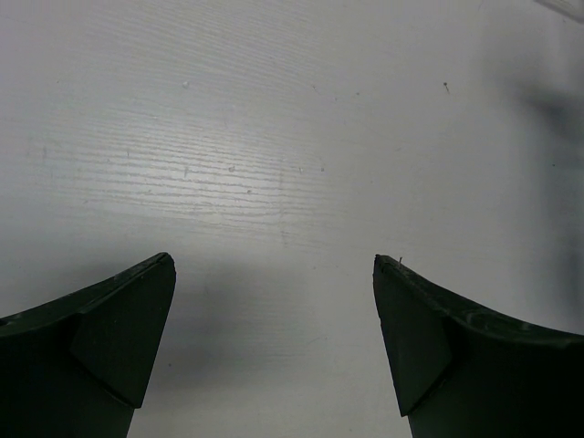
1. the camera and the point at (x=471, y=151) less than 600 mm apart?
yes
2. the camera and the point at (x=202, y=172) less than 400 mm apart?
yes
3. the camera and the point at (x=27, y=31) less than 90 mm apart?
no
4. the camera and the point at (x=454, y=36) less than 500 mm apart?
yes
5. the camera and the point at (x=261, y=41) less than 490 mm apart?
yes
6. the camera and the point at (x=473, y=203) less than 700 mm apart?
yes
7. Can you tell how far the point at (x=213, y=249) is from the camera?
238 mm
